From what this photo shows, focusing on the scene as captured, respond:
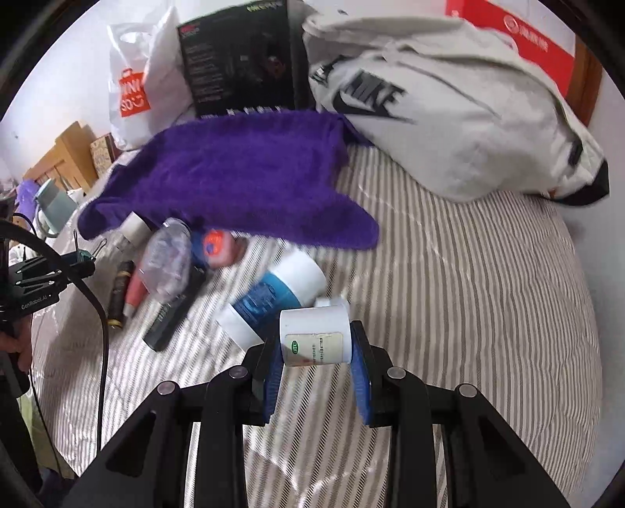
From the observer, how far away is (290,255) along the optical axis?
0.167m

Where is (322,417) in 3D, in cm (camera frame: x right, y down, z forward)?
(0.3, 9.9, 13.4)

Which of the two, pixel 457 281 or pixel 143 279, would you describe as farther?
pixel 457 281

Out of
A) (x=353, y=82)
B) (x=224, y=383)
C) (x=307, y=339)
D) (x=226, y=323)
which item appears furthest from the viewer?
(x=353, y=82)

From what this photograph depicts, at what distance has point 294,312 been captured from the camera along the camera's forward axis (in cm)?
11.1

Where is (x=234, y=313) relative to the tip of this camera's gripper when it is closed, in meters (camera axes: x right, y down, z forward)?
(-0.053, -0.006, 0.013)

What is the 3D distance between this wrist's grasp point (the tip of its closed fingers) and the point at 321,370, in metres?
0.042

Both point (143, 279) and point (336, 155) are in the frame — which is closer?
point (143, 279)

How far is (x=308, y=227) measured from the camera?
192mm

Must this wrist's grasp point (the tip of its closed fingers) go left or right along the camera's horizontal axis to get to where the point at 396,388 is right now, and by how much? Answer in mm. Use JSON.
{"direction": "right", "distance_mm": 24}

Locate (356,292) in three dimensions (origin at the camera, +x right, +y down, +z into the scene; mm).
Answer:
(30, 21, 183)

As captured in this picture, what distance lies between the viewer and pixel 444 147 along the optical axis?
0.627 ft

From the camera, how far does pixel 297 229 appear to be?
0.196m

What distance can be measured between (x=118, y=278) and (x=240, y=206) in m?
0.160

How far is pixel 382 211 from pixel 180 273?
0.191m

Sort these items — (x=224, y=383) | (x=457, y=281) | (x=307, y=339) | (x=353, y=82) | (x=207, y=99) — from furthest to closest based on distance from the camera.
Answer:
1. (x=207, y=99)
2. (x=353, y=82)
3. (x=457, y=281)
4. (x=307, y=339)
5. (x=224, y=383)

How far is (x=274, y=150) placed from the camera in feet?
0.958

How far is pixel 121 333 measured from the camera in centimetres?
16.6

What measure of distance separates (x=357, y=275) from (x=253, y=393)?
138 millimetres

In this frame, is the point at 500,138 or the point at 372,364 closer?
the point at 372,364

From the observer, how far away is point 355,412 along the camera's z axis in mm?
135

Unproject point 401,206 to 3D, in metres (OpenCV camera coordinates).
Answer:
(0.088, -0.062, 0.235)

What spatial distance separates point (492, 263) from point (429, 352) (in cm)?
11.9

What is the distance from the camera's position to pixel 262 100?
34.3 centimetres

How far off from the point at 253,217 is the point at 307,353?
0.434 ft

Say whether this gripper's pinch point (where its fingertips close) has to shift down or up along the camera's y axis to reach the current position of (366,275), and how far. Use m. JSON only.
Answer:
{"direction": "up", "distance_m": 0.029}

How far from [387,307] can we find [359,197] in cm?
12.4
